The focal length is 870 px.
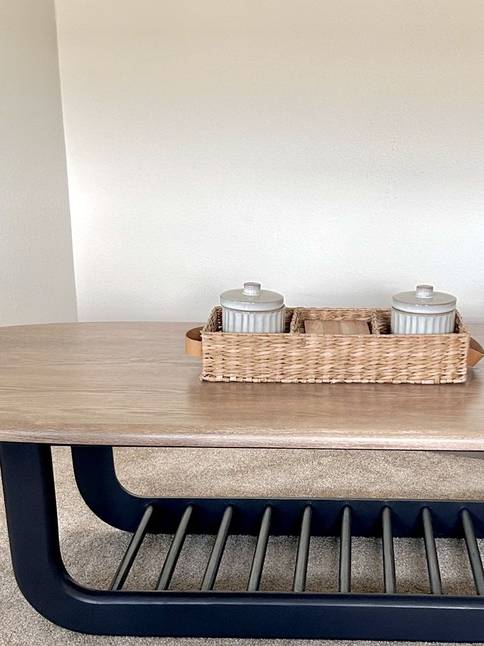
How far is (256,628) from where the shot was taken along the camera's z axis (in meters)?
1.42

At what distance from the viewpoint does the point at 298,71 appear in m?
2.31

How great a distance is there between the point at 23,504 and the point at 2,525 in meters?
0.63

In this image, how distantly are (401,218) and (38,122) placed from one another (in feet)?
3.35

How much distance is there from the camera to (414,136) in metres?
2.23

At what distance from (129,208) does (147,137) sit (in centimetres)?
21

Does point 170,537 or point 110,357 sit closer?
point 110,357

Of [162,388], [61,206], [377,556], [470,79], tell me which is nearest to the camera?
[162,388]

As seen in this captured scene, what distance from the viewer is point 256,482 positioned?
84.3 inches

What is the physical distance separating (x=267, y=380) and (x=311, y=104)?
1204 mm

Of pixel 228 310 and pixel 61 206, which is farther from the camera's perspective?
pixel 61 206

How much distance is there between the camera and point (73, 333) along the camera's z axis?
5.33ft

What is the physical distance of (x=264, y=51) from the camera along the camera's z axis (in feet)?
7.67

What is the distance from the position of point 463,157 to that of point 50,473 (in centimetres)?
135

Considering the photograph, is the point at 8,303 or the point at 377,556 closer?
the point at 377,556

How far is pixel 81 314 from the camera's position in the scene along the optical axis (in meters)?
2.70

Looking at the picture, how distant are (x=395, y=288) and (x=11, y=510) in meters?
1.28

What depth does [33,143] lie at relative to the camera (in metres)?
2.47

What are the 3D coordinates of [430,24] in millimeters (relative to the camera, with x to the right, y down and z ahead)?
(467, -733, 2173)

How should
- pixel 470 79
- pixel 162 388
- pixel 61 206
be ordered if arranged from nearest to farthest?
pixel 162 388 < pixel 470 79 < pixel 61 206

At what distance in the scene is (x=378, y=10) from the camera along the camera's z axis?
7.25 ft

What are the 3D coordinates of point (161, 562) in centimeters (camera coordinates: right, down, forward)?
(-16, 48, 173)

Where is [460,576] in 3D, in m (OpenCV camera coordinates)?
(0.43, 0.50, 1.65)
